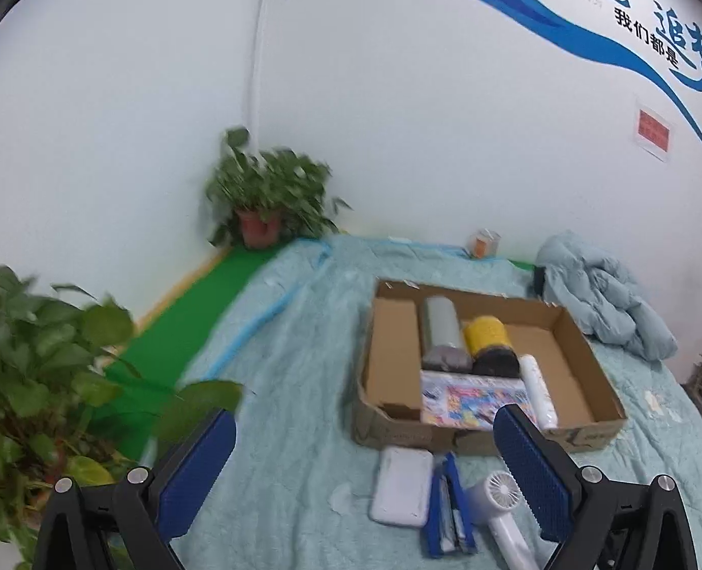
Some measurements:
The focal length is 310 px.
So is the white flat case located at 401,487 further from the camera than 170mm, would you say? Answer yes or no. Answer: yes
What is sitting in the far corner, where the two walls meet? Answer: A potted leafy plant
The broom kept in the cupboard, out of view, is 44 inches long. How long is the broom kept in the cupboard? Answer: 44 inches
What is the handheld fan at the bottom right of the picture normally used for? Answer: It is used to blow air to cool someone down.
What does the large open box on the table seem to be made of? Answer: Brown cardboard
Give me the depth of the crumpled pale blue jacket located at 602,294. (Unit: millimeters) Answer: about 703mm
